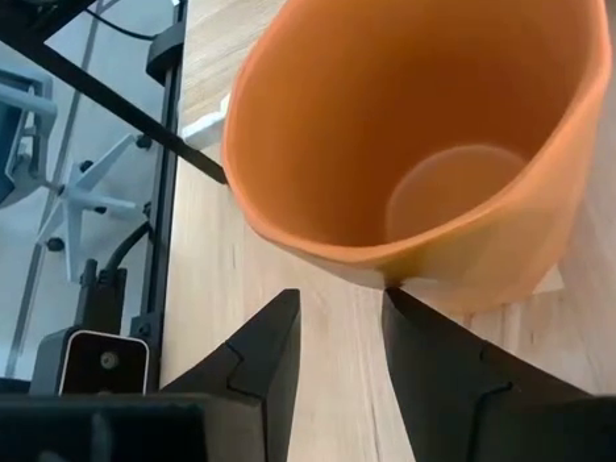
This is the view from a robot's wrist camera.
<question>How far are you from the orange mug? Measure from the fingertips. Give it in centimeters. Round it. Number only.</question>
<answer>7</answer>
